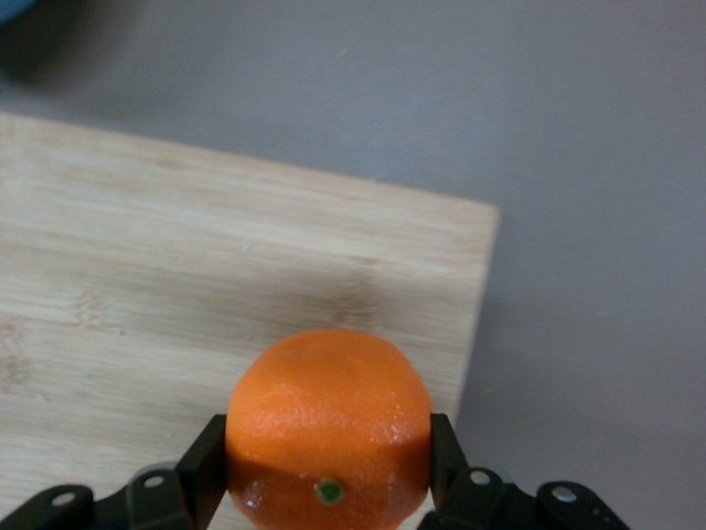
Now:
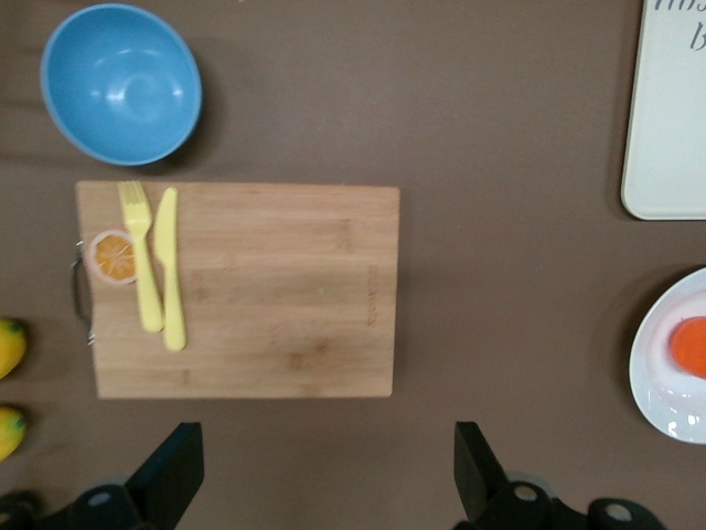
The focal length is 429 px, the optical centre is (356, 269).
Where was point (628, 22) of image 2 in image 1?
out of view
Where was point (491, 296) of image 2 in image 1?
[647, 471]
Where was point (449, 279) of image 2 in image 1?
[565, 422]
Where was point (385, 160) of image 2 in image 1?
[472, 145]
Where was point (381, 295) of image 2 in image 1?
hidden
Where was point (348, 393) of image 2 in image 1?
out of view
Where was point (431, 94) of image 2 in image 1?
[595, 19]
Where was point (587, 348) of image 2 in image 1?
out of view
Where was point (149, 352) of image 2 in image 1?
out of view
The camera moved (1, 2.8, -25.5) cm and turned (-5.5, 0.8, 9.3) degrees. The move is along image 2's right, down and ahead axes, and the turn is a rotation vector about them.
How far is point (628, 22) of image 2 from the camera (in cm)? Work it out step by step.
Same point in image 1: out of view, so can't triangulate
Depth by eye ≈ 44.5 cm
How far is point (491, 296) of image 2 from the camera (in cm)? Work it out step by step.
Same point in image 1: (647, 471)
Lens distortion: small
With the camera's turn undone = (647, 471) rotated by (5.5, -0.8, -9.3) degrees = (653, 375)
Disparity in x = 653 - 491 = 162 px
Pixels from centre = 653 - 356 = 297 px
Depth = (focal length · move right - pixels from centre · move ahead) / disparity = (429 · 1 - 297 · (-25.5)) / 162 = (429 - (-7573.5)) / 162 = 8002.5 / 162 = 49.4 cm
